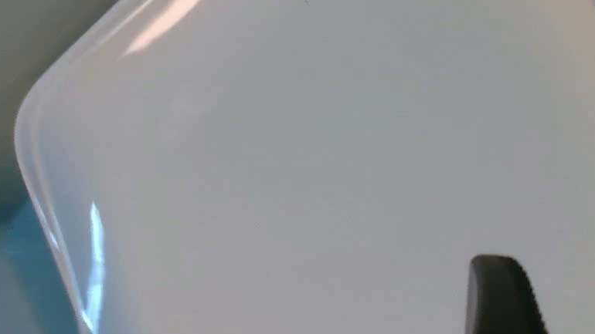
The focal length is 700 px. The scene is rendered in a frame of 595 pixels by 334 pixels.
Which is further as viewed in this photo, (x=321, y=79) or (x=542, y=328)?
(x=321, y=79)

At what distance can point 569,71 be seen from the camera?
21.5cm

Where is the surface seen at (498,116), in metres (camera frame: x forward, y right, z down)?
(0.228, 0.067, -0.017)

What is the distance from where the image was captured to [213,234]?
289mm

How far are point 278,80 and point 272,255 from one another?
0.068 metres

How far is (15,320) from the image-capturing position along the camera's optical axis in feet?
1.256

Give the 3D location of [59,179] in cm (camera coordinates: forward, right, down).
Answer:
(32.9, -10.7, 0.5)

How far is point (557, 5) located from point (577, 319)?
0.099m

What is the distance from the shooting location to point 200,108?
0.292 meters

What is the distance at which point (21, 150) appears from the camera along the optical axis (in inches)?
13.04

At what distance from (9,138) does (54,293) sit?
0.084 metres

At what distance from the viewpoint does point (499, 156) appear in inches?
8.96

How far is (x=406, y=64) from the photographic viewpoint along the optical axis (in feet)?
0.801

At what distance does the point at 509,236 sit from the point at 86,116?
19.5 cm

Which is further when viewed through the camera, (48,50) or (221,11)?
(48,50)

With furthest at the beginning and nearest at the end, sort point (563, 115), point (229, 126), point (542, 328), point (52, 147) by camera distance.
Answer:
point (52, 147) > point (229, 126) > point (563, 115) > point (542, 328)

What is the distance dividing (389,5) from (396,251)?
8.8 cm

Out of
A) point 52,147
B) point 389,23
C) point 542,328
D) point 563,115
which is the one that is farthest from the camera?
point 52,147

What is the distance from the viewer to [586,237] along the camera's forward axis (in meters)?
0.212

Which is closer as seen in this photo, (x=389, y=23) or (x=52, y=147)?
(x=389, y=23)

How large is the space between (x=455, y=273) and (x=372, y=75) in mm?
76

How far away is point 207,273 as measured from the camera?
0.290 metres

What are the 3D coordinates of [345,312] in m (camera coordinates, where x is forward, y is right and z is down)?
(0.256, 0.017, 0.053)
